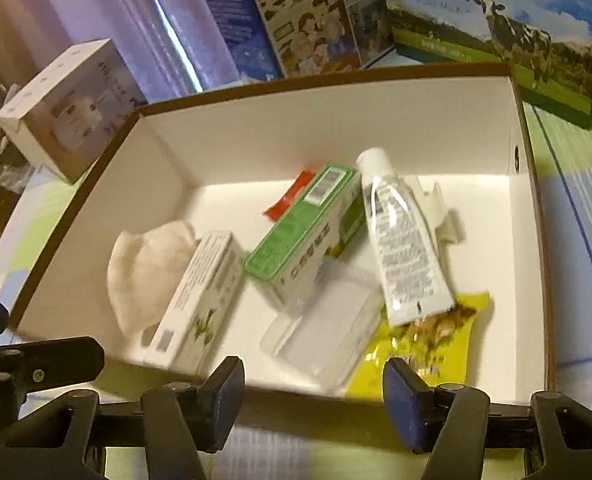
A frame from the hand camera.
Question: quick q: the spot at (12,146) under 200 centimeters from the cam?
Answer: yep

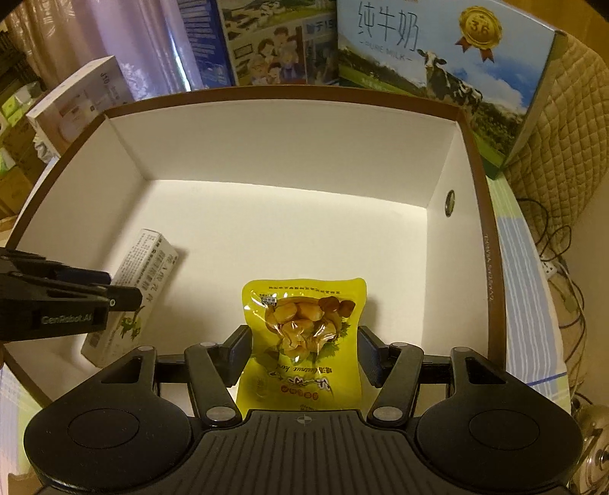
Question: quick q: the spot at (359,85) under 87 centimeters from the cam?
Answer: yep

